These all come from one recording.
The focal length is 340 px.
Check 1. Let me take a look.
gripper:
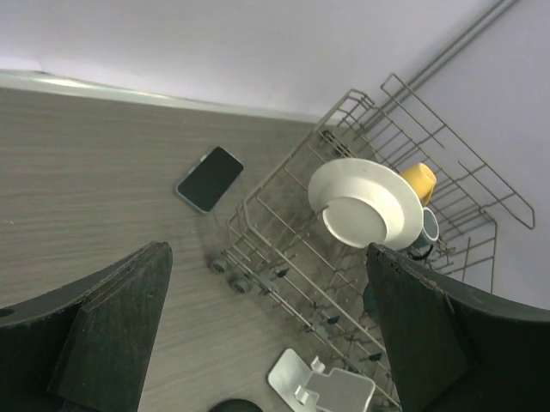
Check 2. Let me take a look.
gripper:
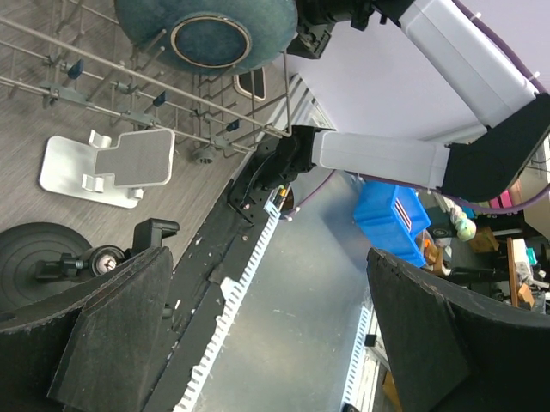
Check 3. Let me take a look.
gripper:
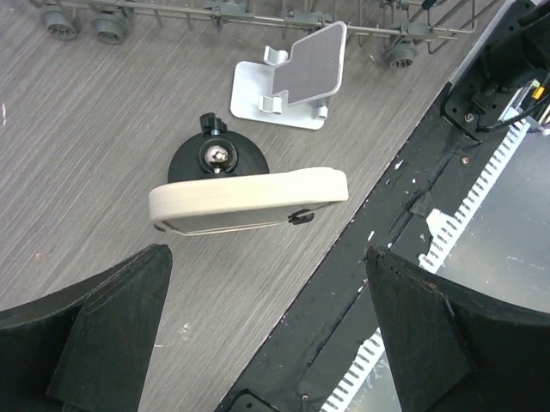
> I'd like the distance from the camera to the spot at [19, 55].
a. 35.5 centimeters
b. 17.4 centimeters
a.
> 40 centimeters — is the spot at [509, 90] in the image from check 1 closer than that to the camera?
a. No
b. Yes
a.
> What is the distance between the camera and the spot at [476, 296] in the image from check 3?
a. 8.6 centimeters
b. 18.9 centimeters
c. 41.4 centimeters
a.
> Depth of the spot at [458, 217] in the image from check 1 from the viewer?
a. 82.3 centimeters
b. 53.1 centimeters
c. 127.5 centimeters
a.
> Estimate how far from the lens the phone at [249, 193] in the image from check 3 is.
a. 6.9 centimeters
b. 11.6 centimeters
b.
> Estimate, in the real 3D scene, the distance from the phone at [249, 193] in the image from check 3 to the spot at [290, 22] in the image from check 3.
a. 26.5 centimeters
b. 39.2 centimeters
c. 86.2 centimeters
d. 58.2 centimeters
a.
